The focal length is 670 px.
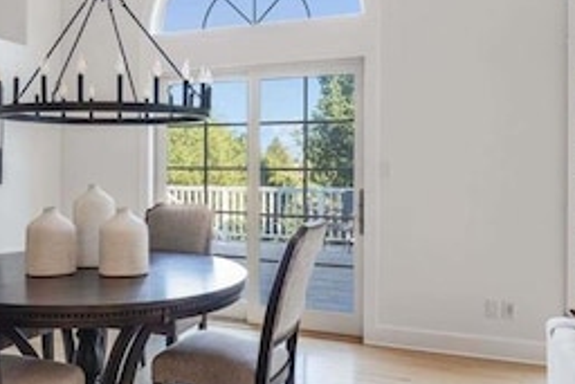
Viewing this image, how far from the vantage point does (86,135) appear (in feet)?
17.6

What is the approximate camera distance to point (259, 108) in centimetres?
505

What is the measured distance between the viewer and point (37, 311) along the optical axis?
7.33 feet

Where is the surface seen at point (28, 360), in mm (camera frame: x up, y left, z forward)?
(-659, 1015, 2503)

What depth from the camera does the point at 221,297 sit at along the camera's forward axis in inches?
104

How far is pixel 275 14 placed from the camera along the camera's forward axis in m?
5.01

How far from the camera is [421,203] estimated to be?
15.3ft

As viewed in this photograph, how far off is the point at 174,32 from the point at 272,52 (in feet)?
2.86

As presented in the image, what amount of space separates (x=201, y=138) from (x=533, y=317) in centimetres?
254

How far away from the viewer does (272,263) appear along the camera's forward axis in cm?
508

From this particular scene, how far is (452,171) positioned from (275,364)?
2.26m

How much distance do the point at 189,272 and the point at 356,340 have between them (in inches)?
84.8

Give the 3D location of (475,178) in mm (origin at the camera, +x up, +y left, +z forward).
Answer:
(96, -1140, 4569)

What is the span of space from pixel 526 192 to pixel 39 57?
3.66 metres

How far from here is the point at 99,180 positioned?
5354mm

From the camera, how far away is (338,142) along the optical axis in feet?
16.2

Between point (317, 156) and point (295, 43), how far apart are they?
0.82 m

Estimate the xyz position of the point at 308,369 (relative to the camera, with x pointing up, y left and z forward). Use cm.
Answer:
(-105, -9, 413)
